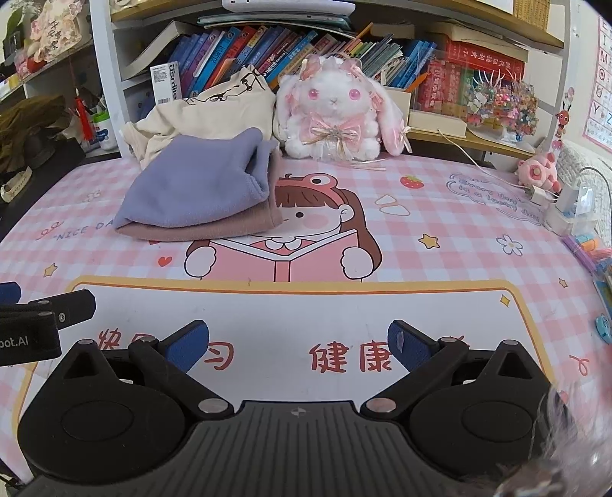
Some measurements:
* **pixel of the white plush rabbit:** [337, 111]
